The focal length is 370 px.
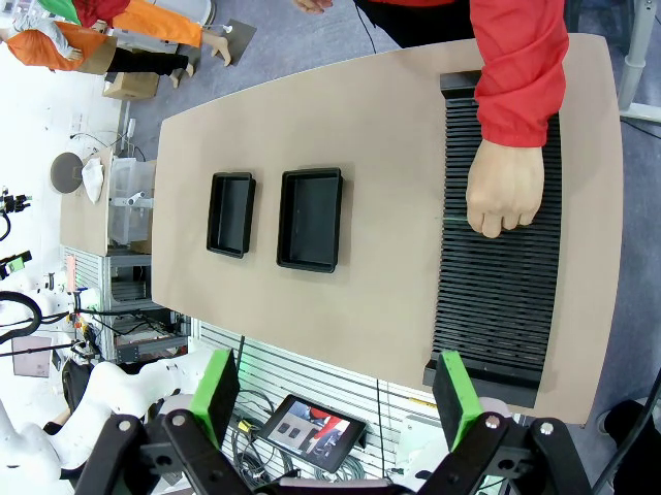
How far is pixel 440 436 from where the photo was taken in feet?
2.254

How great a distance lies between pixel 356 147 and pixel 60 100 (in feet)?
11.561

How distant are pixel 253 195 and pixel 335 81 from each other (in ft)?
0.994

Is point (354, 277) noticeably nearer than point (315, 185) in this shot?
Yes

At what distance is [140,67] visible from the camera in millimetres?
2224

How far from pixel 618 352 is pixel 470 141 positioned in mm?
1111

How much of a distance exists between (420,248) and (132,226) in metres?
2.000

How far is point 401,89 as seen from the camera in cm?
59.3

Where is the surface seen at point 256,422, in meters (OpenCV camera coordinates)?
(-0.222, 0.506, 1.042)

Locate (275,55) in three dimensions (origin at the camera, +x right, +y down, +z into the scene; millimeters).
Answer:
(-318, -1191, 1937)

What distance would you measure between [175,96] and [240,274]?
2446 mm

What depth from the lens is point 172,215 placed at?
3.359 ft

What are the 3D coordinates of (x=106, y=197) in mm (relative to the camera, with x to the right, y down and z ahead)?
(-1173, -316, 1691)

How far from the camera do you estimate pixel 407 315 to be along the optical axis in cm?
60.4

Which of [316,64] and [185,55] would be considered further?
[185,55]

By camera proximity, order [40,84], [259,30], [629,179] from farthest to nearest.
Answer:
[40,84], [259,30], [629,179]

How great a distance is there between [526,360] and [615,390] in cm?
101.7

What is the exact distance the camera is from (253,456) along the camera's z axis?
105.2 centimetres

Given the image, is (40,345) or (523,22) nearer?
(523,22)

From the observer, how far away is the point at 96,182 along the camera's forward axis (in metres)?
1.692

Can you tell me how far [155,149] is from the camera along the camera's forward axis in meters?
2.809

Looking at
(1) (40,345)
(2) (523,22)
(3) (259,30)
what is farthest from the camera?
(1) (40,345)

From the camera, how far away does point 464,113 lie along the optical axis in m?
0.511
